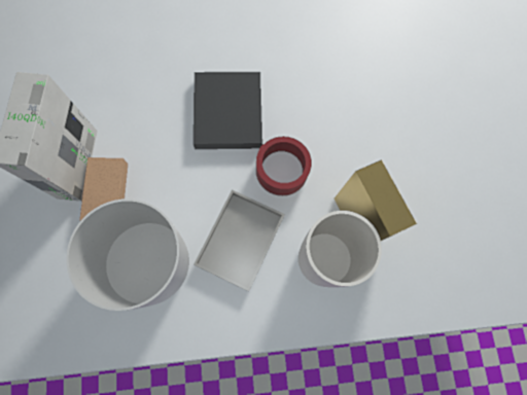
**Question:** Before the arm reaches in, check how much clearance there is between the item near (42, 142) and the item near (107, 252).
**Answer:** 9 cm

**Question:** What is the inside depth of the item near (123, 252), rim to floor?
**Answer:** 14 cm

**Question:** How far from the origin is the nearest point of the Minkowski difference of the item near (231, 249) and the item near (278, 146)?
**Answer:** 3 cm

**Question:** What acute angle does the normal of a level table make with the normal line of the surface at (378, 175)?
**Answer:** 0 deg

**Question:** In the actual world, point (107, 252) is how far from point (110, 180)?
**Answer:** 12 cm

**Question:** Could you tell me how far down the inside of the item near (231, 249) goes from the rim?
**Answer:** 2 cm

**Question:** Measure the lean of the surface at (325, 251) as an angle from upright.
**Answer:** 90 deg

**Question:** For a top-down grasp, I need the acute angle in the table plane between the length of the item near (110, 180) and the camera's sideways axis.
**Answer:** 89 deg

